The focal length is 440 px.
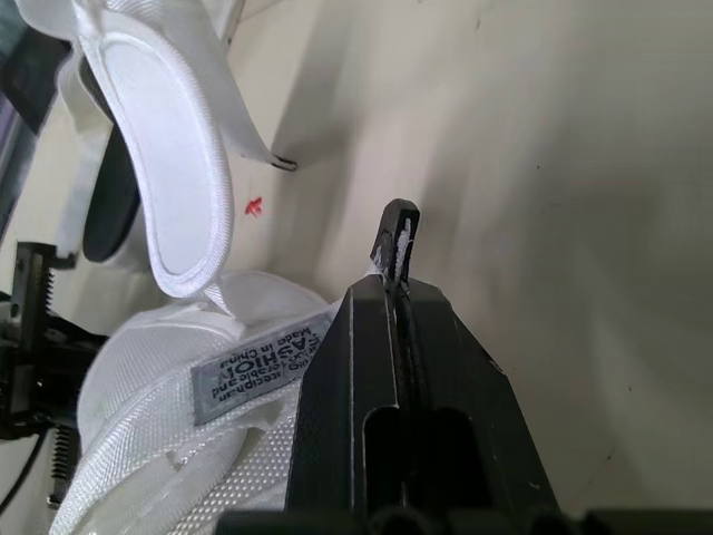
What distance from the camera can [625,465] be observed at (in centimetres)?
9.1

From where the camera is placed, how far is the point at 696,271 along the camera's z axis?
91 millimetres

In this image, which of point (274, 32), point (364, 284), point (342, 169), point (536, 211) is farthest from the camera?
point (274, 32)

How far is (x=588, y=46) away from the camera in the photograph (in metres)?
0.122

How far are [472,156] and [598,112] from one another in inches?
1.43

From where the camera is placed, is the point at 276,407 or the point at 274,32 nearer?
the point at 276,407

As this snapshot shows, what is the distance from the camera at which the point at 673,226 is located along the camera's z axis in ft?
0.316

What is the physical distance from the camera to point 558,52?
0.417ft

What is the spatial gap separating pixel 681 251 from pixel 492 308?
45mm

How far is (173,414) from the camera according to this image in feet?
0.329

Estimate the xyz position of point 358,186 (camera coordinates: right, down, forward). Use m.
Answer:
(0.001, -0.033, 0.168)

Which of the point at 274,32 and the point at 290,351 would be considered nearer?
the point at 290,351

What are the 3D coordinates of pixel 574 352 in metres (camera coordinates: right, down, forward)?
(0.052, 0.019, 0.103)

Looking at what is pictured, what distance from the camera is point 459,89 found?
14.7cm

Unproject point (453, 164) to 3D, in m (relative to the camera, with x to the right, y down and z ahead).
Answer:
(0.032, -0.035, 0.140)

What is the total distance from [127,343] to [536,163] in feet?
0.453

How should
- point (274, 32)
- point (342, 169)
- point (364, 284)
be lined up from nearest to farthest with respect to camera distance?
point (364, 284) < point (342, 169) < point (274, 32)

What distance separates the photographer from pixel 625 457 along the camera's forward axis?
0.091 meters

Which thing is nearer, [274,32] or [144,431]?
[144,431]

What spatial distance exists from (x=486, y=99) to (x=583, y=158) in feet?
0.132

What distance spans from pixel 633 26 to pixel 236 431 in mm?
147

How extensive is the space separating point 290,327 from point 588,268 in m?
0.075

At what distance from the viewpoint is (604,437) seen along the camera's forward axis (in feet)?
0.308
